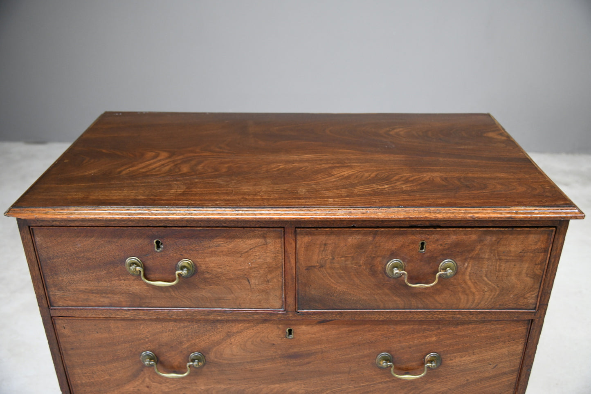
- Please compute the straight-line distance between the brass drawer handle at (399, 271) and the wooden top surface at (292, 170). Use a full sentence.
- The Euclidean distance from the brass drawer handle at (399, 271) to the wooden top surface at (292, 170) measures 0.9 feet.
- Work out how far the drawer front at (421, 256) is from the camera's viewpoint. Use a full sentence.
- The distance from the camera to the drawer front at (421, 256) is 5.3 feet.
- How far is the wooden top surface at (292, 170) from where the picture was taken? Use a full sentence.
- The wooden top surface at (292, 170) is at a depth of 5.6 feet.
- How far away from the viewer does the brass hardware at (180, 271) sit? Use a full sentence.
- The brass hardware at (180, 271) is at a depth of 5.3 feet.
